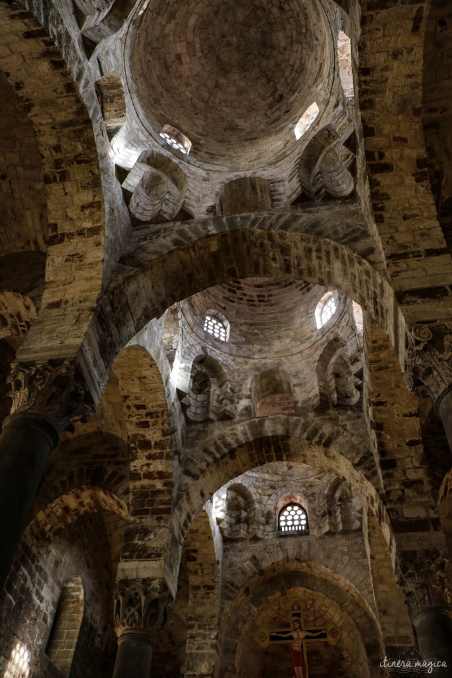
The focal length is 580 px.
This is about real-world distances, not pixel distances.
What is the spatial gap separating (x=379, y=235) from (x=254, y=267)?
7.01ft

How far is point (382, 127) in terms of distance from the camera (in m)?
7.02

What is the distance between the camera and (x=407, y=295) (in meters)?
6.12

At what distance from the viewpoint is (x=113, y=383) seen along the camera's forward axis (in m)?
10.2

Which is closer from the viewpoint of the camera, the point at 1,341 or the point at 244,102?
the point at 1,341

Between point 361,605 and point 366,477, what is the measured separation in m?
4.37

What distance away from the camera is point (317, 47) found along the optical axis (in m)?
11.4

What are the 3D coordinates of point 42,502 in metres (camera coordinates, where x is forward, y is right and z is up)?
(10.12, -3.22, -2.85)

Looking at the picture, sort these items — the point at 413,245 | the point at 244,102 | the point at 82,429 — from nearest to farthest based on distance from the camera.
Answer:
the point at 413,245, the point at 82,429, the point at 244,102

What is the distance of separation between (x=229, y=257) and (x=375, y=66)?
3.06 metres

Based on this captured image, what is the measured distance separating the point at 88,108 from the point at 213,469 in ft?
19.7

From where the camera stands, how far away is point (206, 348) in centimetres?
1192

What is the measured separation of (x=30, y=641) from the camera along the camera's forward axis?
31.4ft

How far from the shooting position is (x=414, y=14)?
21.1ft

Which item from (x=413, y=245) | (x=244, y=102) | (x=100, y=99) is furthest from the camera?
(x=244, y=102)

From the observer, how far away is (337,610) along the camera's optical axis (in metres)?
12.2

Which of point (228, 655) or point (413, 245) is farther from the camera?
point (228, 655)

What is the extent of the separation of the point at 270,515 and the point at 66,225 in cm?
805

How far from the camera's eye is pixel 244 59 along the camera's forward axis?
13750 millimetres

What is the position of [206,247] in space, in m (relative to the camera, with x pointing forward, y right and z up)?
(8.13, -0.28, 1.29)

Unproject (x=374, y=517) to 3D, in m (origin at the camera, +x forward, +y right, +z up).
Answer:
(10.25, 2.63, -3.16)

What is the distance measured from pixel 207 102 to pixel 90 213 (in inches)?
269
